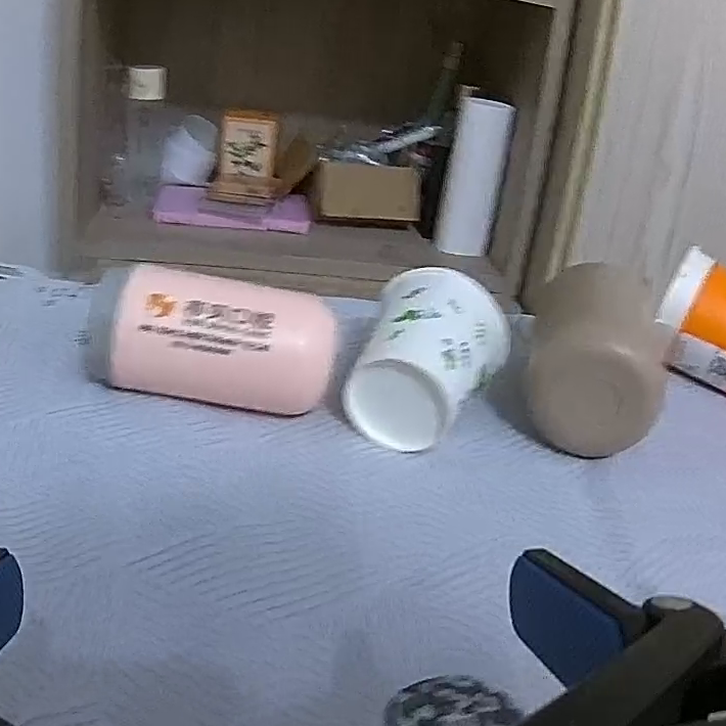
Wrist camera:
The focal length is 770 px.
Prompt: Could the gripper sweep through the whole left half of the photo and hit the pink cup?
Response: Yes.

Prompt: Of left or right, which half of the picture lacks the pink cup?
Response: Right.

